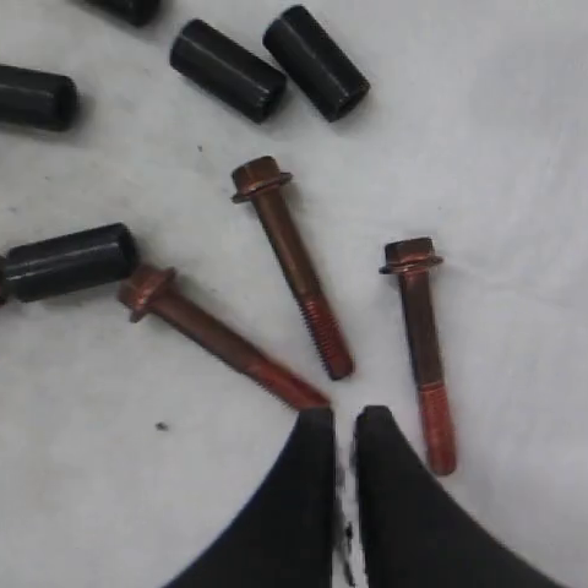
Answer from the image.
<question>Point to a sleeve.</question>
<answer>(70, 259)</answer>
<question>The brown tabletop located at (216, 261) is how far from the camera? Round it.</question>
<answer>Not in frame.</answer>
